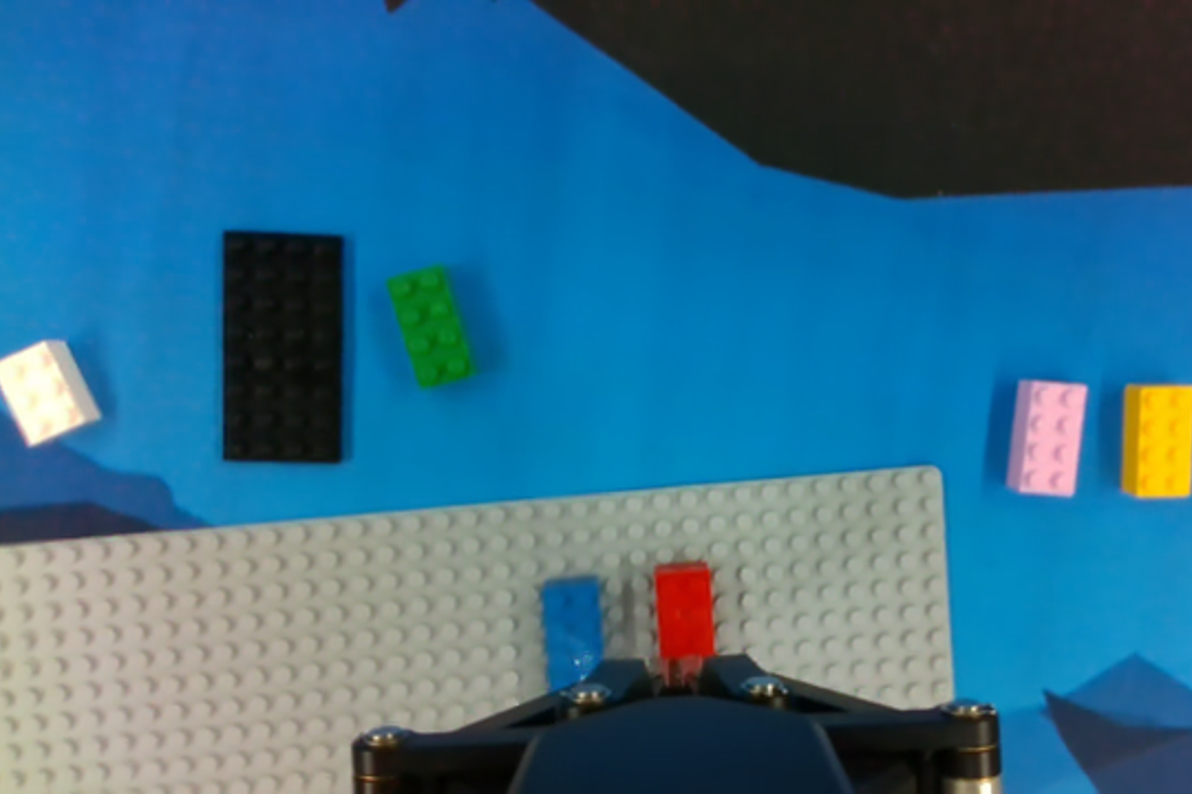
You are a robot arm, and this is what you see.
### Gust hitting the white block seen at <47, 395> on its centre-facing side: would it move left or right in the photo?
left

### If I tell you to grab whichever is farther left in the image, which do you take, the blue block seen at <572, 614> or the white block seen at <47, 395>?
the white block

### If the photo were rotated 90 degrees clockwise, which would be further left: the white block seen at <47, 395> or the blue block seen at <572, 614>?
the blue block

